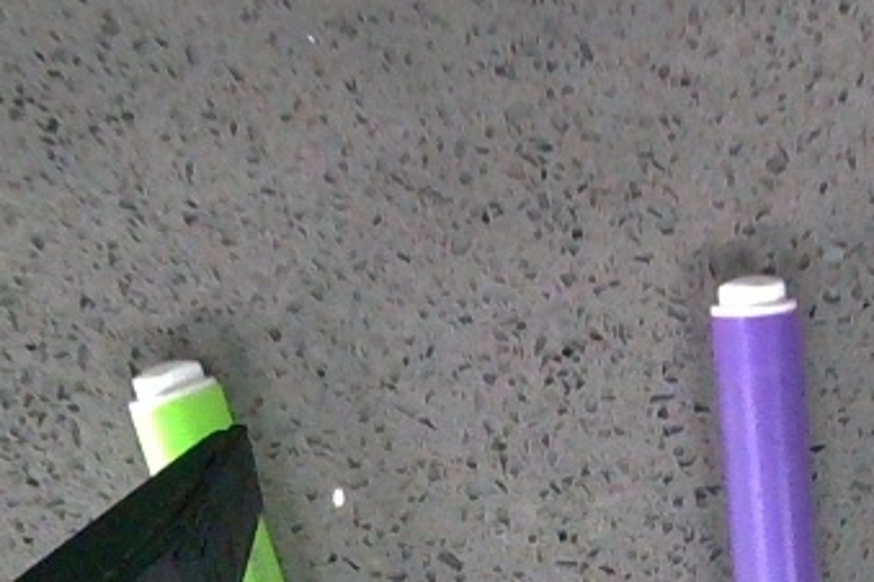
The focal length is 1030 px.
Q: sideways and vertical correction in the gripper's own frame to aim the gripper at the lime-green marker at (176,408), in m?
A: 0.074 m left, 0.038 m down.
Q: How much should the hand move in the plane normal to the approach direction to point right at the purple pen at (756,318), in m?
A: 0.023 m right, 0.027 m down.
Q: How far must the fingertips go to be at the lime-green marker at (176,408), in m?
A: Around 0.102 m.
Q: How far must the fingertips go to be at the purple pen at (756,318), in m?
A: Around 0.077 m.
